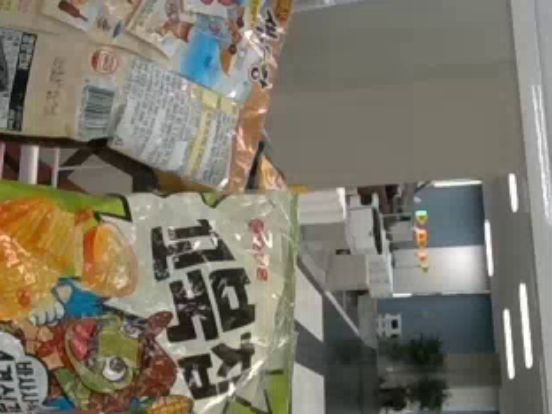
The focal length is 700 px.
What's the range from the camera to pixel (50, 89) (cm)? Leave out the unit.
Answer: 40.8
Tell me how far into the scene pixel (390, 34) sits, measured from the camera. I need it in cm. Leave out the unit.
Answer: 177.6
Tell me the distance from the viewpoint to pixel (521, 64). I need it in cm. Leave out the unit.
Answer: 44.8
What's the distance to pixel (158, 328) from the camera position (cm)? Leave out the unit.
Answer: 39.7
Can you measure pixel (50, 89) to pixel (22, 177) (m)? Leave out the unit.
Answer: 0.116
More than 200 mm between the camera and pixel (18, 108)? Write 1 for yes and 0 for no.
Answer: 1
